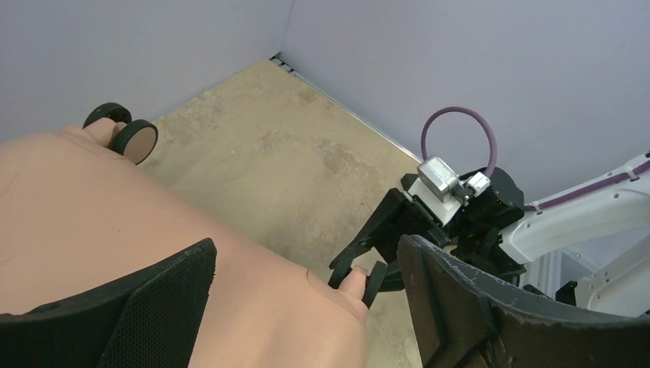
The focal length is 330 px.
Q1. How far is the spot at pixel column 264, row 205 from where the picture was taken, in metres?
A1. The camera sees the spot at pixel column 264, row 205 at a depth of 0.568 metres.

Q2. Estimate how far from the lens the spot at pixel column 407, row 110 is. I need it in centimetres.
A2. The depth of the spot at pixel column 407, row 110 is 77.8 centimetres.

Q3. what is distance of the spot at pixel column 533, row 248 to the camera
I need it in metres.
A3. The estimated depth of the spot at pixel column 533, row 248 from the camera is 0.399 metres.

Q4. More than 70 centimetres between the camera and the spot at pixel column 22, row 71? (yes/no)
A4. no

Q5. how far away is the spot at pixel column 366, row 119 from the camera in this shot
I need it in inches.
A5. The camera sees the spot at pixel column 366, row 119 at a depth of 33.4 inches.

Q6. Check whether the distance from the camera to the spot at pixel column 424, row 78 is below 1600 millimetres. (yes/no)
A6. yes

